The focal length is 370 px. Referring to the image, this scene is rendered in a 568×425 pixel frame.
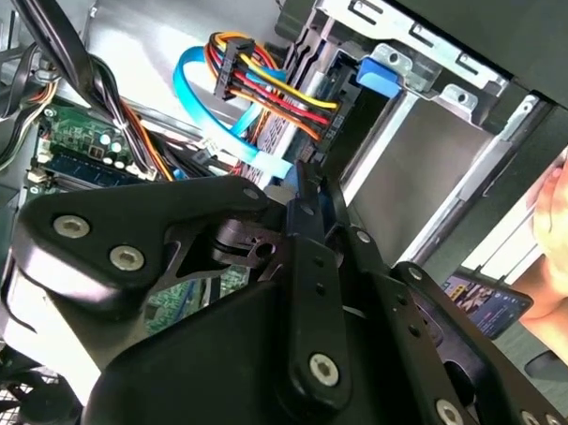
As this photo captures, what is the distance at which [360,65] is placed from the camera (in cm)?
15.2

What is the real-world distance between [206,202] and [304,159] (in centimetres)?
8.4

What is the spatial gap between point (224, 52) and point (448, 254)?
0.448 feet

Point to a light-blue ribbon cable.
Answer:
(194, 107)

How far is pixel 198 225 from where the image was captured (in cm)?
9.4

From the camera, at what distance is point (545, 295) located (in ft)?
1.540

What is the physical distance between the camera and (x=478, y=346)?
0.312 feet

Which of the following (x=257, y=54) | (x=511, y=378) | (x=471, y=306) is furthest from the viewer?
(x=471, y=306)

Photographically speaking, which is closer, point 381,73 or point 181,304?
point 381,73

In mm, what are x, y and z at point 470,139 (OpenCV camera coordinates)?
(96, -38, 190)

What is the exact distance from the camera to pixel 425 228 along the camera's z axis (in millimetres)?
178

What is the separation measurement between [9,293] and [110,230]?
0.023 m

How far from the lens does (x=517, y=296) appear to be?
1.458 feet

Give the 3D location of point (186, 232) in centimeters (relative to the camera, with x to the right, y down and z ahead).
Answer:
(-2.4, 0.5, 9.2)

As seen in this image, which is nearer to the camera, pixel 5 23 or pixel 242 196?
pixel 242 196

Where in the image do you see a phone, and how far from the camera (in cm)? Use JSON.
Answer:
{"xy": [483, 300], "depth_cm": 43.8}

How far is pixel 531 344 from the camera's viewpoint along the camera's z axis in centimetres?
72.8

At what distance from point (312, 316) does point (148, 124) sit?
27.4 cm

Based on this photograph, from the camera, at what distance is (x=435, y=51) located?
13.5 centimetres
